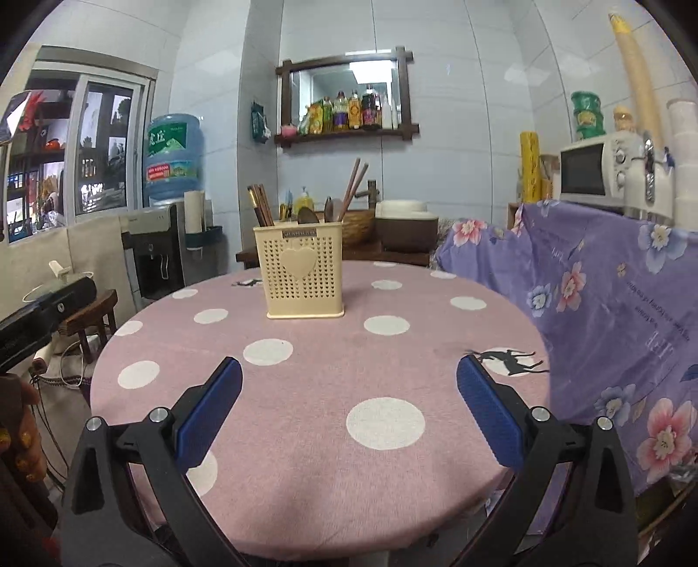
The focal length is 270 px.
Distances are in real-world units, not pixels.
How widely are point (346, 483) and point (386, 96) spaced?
5.072 feet

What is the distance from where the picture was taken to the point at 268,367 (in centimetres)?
30.9

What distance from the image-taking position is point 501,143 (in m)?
1.141

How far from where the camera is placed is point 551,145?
0.927m

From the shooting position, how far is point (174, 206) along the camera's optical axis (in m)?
0.865

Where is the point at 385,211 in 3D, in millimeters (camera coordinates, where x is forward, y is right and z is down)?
(922, 128, -247)

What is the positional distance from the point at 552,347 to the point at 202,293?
1.025 metres

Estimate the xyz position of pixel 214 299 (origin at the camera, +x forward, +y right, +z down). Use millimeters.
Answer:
(541, -300, 40)

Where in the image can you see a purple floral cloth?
(611, 297)

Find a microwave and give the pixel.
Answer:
(598, 170)

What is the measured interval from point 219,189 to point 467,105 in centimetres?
134.1

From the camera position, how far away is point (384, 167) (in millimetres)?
1312

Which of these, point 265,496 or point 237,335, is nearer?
point 265,496

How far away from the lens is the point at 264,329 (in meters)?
0.406

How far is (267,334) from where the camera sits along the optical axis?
39.2cm

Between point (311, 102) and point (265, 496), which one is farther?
point (311, 102)

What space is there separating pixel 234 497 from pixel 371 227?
104.4 cm

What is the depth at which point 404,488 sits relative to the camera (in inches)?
5.85

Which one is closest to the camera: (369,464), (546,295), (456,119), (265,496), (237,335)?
(265,496)
